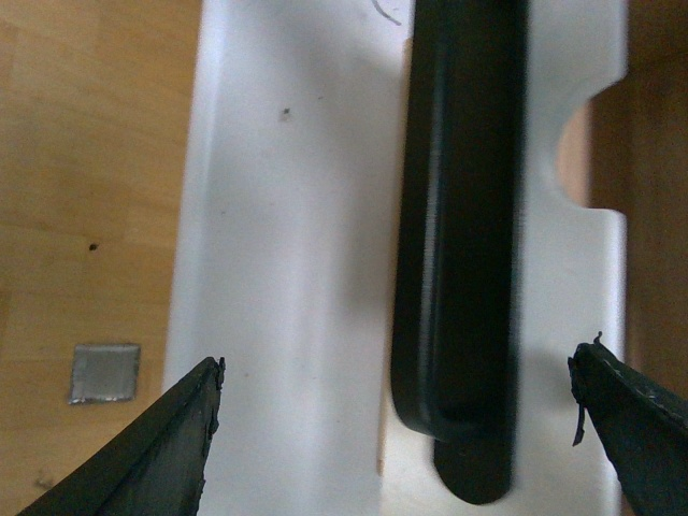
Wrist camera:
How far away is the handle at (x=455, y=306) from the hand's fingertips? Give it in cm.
Around 3.4 centimeters
